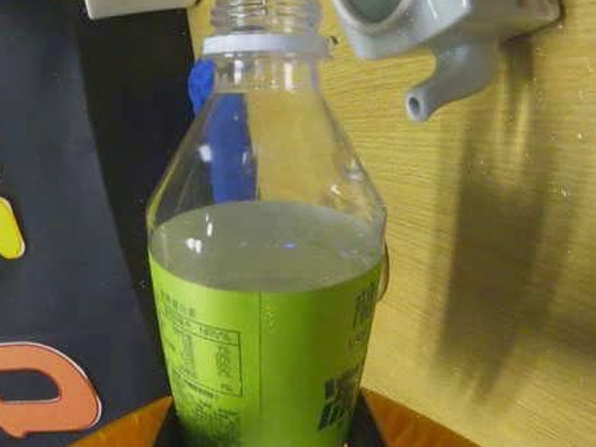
Operator: Camera-to-surface at (95, 132) range?
A: 333.4 cm B: 98.2 cm C: 181.0 cm D: 53.3 cm
Robot: D
Operator: Camera-to-surface at (169, 147) range?
A: 32.4 cm B: 58.3 cm
Robot: B
Operator: Camera-to-surface at (193, 272) range?
A: 14.8 cm B: 8.9 cm C: 5.3 cm D: 24.6 cm
Robot: B
Operator: Camera-to-surface at (454, 298) range?
A: 6.6 cm B: 15.9 cm C: 10.2 cm D: 24.8 cm
Robot: D
Operator: Camera-to-surface at (150, 418) range?
A: 3.2 cm B: 23.2 cm C: 12.0 cm D: 6.2 cm
Robot: C
